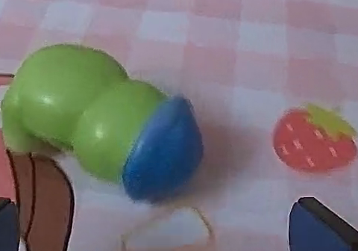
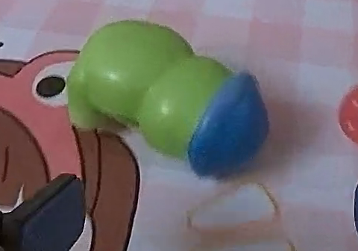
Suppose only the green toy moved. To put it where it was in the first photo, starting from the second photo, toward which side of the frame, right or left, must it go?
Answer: left
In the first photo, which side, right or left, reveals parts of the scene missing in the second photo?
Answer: right
